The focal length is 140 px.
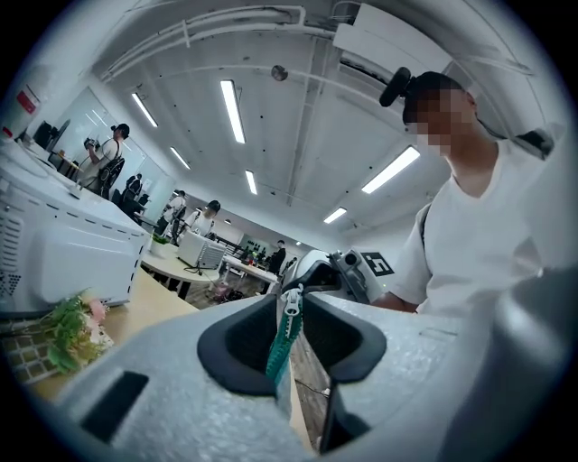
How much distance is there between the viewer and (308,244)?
204.84 inches

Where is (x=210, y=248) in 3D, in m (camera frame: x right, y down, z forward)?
(-0.728, 0.203, 1.155)

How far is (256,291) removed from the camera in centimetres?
374.3

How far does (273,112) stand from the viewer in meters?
2.283

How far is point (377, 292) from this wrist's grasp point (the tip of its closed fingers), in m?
0.134

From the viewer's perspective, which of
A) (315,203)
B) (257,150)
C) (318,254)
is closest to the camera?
(318,254)

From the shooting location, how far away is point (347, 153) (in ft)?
8.062

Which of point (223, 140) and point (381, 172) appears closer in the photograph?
point (381, 172)

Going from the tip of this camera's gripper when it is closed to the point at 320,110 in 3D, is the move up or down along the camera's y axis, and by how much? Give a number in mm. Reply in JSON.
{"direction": "up", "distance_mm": 2017}

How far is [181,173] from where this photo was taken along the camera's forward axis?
16.219 feet

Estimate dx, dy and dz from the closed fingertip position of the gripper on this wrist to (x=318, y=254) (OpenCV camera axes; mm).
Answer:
(36, -11, 89)

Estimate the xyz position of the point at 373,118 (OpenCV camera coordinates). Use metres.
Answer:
(1.324, -1.706, 1.593)

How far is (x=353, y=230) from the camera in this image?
492.7cm

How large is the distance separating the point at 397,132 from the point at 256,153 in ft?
11.491

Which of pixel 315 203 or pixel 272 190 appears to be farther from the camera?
pixel 272 190

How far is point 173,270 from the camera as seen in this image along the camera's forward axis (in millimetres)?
750

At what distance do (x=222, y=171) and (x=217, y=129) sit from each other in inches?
92.66

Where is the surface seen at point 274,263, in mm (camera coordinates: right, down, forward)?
(-427, 1027, 3758)

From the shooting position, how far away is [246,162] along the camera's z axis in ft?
13.902

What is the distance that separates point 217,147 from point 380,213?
5638 millimetres

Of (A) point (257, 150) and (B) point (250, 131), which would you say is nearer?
(B) point (250, 131)

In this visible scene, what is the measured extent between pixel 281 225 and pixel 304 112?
12.791 ft

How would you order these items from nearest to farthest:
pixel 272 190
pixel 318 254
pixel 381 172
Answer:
pixel 318 254, pixel 381 172, pixel 272 190

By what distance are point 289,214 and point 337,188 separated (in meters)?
2.349

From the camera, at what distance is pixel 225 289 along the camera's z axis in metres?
2.464

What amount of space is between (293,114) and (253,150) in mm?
1793

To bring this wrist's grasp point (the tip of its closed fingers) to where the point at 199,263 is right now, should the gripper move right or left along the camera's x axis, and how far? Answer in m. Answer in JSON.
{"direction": "left", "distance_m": 0.789}
